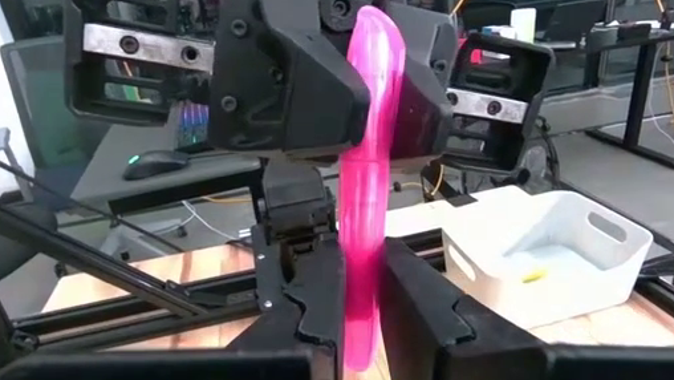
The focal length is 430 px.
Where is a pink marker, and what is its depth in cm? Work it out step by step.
Position in the image: (377, 47)
Edges: (339, 186), (388, 190)
Span in the image = sqrt((388 - 339)^2 + (190 - 186)^2) = 49 px
Real span: about 1.1 cm
Distance from the camera = focal length * real span / span in the image = 430 * 1.1 / 49 = 9.7 cm
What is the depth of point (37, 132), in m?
2.210
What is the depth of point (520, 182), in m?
1.944
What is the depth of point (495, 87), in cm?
18.4
